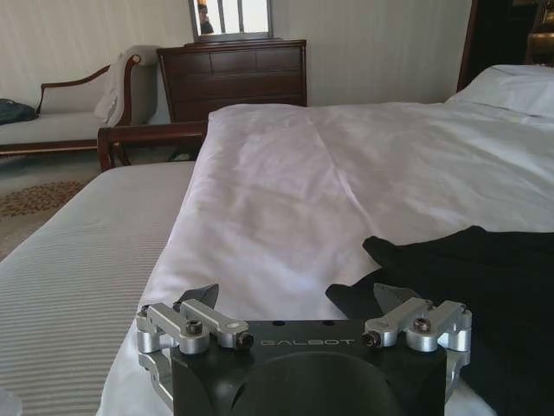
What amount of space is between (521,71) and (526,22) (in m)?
2.294

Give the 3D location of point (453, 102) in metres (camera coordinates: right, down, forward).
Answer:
(0.766, -0.483, 1.499)

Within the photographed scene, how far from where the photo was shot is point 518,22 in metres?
2.900

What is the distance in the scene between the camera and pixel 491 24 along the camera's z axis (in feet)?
9.764

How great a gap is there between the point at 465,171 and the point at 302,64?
233.1cm

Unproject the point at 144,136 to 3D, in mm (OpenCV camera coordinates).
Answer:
(-556, -315, 1415)

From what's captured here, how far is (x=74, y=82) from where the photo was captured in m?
2.991

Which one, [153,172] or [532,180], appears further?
[153,172]

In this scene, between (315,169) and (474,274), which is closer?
(474,274)

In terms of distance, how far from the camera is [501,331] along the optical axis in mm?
316

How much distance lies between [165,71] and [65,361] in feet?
8.518

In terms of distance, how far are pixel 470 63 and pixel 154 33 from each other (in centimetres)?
286.5

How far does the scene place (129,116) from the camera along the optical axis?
100.81 inches

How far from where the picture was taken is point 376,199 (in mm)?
576

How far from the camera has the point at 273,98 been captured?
2.824 m

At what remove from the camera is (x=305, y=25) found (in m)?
3.028
